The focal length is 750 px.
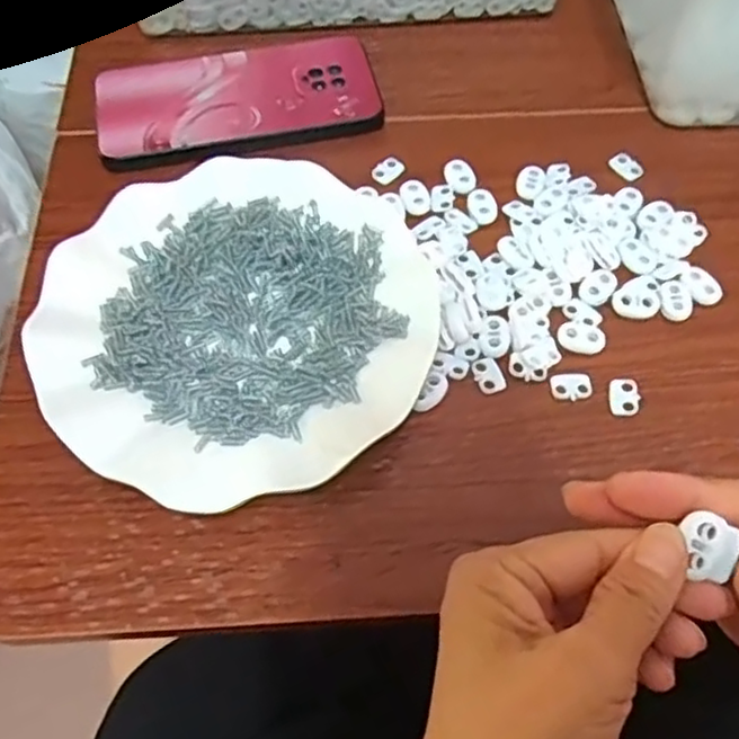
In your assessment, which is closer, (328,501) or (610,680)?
(610,680)

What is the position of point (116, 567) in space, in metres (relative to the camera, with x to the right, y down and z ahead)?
(-0.107, 0.084, 0.319)

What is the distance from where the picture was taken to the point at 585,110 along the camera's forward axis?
1.477 ft

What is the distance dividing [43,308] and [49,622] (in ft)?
0.470

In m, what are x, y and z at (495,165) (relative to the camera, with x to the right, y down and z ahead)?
(0.072, -0.117, 0.432)

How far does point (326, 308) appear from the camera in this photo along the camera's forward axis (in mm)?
370

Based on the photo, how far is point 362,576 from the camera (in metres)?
0.313

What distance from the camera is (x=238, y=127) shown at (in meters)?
0.434

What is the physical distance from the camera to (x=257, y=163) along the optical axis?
0.401 metres

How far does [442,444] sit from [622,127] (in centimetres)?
23.0

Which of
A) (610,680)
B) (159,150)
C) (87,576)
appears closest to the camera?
(610,680)

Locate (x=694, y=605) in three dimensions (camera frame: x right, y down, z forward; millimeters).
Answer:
(104, 76, 243)

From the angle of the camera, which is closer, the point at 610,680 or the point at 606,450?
the point at 610,680

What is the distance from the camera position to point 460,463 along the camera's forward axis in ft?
1.121

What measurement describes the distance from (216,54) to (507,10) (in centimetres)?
18.9

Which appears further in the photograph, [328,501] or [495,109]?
[495,109]

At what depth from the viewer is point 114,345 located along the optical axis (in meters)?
0.357

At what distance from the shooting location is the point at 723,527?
242 millimetres

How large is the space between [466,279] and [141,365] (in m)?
0.165

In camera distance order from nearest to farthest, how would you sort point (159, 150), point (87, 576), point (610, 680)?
point (610, 680), point (87, 576), point (159, 150)

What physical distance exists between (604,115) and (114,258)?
11.40 inches

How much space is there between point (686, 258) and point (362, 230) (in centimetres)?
16.9

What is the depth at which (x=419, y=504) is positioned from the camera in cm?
33.0
